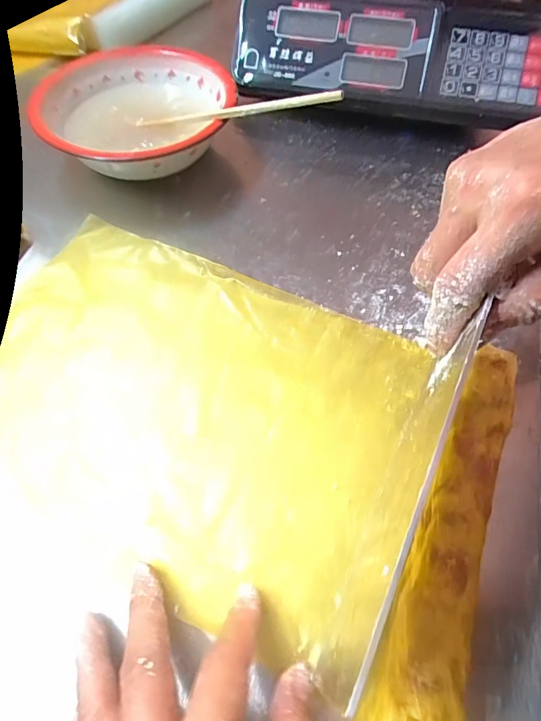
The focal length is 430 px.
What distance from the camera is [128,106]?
40.5cm

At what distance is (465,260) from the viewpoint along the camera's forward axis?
0.600ft

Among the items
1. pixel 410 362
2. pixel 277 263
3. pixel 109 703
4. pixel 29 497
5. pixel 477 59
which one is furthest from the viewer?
pixel 477 59

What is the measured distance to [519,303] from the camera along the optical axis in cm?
19.1

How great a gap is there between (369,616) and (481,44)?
0.48 meters

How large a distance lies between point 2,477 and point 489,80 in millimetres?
507

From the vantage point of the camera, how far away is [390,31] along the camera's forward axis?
405mm

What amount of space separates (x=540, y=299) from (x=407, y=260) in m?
0.17

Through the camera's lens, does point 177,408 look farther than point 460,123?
No

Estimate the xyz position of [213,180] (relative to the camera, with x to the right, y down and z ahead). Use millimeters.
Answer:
(-51, -162, 388)

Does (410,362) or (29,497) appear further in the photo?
(410,362)

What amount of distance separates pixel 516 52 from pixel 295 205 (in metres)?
0.25

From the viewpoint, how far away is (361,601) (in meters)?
0.22

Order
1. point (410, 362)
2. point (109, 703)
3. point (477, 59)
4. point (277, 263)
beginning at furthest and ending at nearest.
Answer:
1. point (477, 59)
2. point (277, 263)
3. point (410, 362)
4. point (109, 703)

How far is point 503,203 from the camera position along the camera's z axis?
171mm

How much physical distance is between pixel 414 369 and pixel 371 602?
147 millimetres

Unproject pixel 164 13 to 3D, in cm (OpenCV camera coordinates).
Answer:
(-16.0, -52.2, 65.0)

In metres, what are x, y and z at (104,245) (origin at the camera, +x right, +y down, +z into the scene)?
(-0.134, -0.093, 0.350)

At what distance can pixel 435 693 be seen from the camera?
0.18m

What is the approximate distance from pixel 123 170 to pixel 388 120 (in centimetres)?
25.4

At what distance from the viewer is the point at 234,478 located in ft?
0.83

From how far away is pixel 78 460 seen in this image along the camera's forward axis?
254mm

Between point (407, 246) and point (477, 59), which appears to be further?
point (477, 59)
